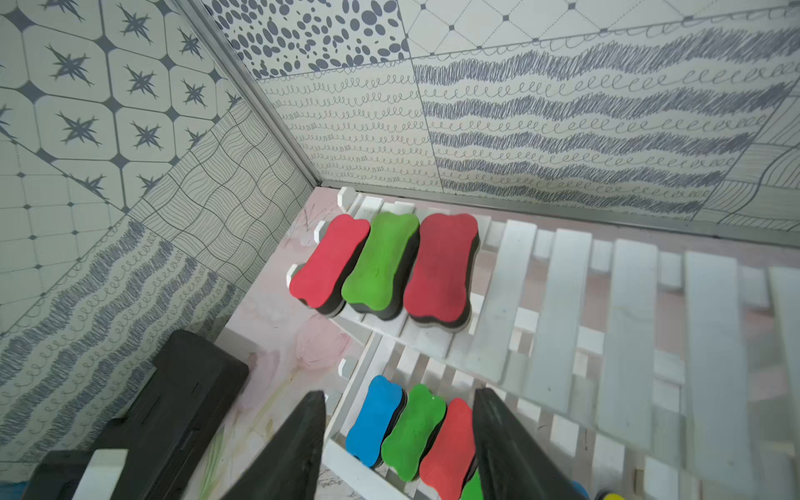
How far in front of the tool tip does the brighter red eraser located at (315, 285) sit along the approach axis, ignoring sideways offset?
9.9 cm
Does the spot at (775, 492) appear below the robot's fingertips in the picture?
Yes
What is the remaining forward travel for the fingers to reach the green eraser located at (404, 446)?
8.9 cm
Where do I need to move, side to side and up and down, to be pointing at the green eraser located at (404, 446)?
Right by 0.6 cm and down by 18.1 cm
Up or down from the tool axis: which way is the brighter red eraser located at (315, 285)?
Down
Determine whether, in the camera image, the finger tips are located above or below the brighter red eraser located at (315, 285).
Below
